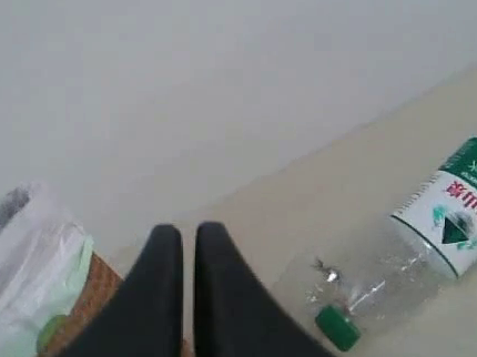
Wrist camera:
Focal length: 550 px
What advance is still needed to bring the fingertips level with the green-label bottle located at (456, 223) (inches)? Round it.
Looks like 10 in.
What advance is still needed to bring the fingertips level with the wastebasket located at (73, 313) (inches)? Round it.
Looks like 11 in.
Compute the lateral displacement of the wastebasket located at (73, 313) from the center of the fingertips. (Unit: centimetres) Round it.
Looks like 9 cm to the left.
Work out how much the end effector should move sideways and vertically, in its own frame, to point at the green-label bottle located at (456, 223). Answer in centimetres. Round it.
Shift 20 cm to the right and 14 cm down.
